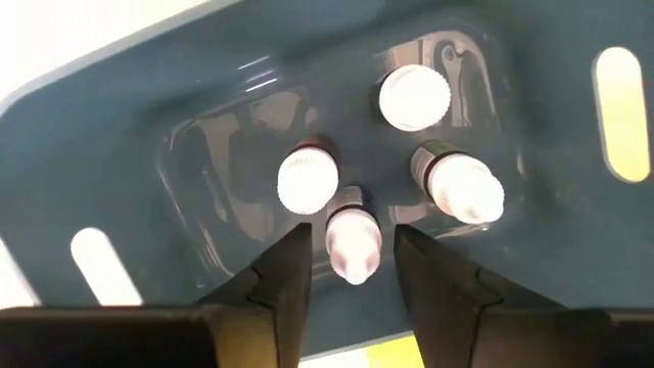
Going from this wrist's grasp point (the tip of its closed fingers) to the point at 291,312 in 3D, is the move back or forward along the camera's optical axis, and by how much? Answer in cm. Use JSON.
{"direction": "back", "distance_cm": 3.6}

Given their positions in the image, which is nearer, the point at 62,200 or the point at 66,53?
the point at 62,200

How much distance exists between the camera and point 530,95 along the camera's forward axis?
106mm

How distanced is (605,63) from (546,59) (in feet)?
0.058

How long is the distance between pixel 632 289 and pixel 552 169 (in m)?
0.040

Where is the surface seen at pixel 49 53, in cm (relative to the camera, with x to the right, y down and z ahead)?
(-10.5, -4.9, 12.5)

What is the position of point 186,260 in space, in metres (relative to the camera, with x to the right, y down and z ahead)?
(-0.056, 0.031, 0.132)

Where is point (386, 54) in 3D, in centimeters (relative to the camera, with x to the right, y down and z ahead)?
(2.1, -4.5, 11.6)

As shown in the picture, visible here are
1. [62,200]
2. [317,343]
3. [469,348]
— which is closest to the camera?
[469,348]

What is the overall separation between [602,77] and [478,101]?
1.56 inches

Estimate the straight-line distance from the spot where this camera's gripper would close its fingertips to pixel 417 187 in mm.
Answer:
36

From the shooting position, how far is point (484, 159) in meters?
0.124

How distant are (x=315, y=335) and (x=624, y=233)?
0.097 m

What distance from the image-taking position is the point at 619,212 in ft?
0.287

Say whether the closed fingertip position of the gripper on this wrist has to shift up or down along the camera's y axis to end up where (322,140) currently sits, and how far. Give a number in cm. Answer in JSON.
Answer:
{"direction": "up", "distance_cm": 3.5}

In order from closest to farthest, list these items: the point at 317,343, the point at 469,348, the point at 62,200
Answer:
1. the point at 469,348
2. the point at 62,200
3. the point at 317,343

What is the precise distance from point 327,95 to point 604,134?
83mm

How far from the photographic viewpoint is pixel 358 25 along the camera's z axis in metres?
0.108

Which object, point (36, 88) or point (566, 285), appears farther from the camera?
point (566, 285)

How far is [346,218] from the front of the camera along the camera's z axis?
99mm

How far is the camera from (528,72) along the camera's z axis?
10.2 cm

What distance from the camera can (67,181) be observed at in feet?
0.307

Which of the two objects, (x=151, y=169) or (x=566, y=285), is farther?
(x=151, y=169)

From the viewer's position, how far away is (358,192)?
0.122 m

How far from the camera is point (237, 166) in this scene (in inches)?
5.13

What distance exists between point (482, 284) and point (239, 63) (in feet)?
0.299

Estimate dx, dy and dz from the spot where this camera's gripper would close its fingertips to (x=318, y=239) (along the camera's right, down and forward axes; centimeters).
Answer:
(-1.4, 0.5, 2.7)
